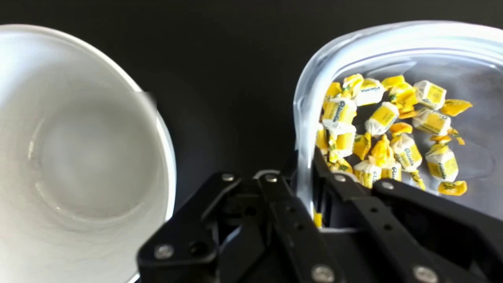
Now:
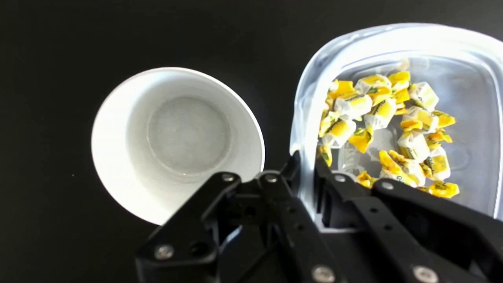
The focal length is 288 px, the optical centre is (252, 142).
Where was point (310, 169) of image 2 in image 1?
moved
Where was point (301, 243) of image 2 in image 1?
on the gripper
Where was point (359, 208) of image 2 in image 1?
on the gripper
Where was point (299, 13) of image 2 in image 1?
[297, 30]
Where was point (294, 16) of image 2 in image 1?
[290, 33]
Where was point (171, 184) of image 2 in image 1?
[39, 225]
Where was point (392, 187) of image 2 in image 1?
on the gripper
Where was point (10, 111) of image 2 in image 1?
out of view
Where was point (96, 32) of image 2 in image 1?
out of view
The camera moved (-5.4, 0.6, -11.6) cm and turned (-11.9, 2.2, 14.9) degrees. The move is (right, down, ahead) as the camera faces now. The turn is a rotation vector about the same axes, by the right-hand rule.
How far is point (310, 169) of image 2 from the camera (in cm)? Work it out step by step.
In image 1: it moved, so can't triangulate
Estimated depth ≈ 14.7 cm
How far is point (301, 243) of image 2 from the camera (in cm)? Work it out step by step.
In image 1: it moves with the camera, so can't triangulate
Estimated depth ≈ 8.1 cm
